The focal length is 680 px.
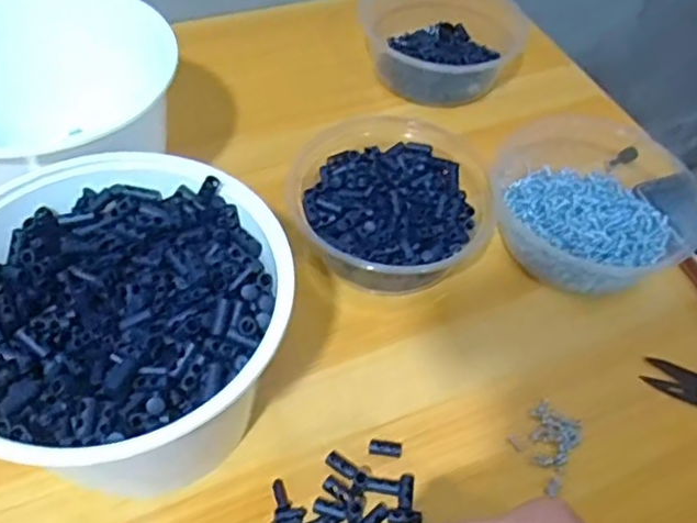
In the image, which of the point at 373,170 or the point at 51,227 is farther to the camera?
the point at 373,170

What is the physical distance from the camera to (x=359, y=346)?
1.410 ft

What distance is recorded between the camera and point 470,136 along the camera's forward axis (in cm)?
60.0

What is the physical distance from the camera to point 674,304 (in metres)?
0.470

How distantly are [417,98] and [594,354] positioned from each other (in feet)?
0.904

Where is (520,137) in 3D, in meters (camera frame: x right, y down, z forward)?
(0.133, -0.095, 0.517)

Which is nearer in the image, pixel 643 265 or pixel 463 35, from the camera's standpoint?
pixel 643 265

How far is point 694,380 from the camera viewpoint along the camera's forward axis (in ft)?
1.404

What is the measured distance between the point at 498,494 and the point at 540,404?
0.219ft

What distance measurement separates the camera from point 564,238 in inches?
19.09

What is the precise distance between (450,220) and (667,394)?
0.584ft

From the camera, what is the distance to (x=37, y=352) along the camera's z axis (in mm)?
340

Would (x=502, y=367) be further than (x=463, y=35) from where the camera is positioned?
No

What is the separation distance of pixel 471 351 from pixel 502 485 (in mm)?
89

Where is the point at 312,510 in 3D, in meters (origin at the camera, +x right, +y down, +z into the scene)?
(-0.019, 0.134, 0.364)

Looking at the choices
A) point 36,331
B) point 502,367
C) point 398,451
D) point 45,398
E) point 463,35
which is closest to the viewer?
point 45,398

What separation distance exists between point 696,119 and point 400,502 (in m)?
1.164

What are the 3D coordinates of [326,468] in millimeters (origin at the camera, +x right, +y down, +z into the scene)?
(-12, 115, 378)

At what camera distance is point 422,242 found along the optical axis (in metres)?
0.443

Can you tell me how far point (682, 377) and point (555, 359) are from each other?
8.3 cm

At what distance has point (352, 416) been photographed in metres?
0.402

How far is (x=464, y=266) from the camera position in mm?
472

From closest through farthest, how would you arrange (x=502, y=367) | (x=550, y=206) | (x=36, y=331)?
(x=36, y=331) → (x=502, y=367) → (x=550, y=206)
